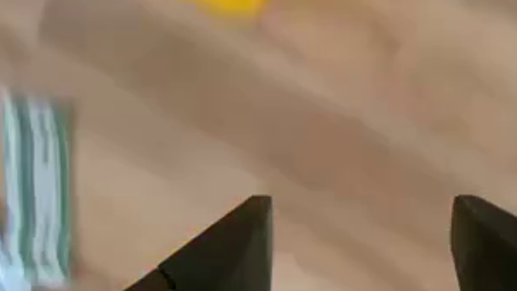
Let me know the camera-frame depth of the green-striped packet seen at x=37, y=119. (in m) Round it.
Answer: 0.24 meters.
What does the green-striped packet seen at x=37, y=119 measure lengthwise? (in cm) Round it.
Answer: 8 centimeters.
